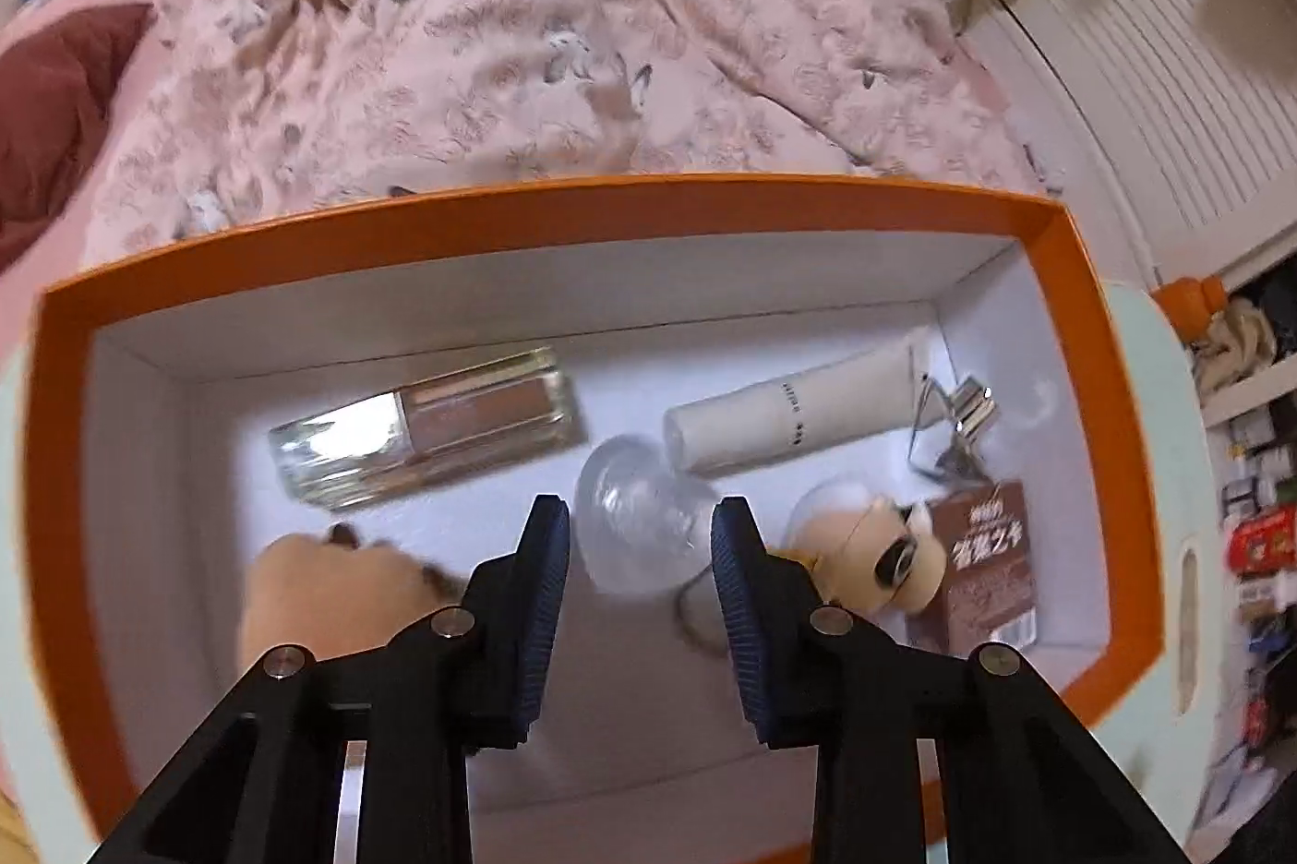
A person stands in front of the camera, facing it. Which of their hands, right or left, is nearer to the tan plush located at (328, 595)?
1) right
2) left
1
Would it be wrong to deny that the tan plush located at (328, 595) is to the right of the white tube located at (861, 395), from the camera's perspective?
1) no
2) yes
1
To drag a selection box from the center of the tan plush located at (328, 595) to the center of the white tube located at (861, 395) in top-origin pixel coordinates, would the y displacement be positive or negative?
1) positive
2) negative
2
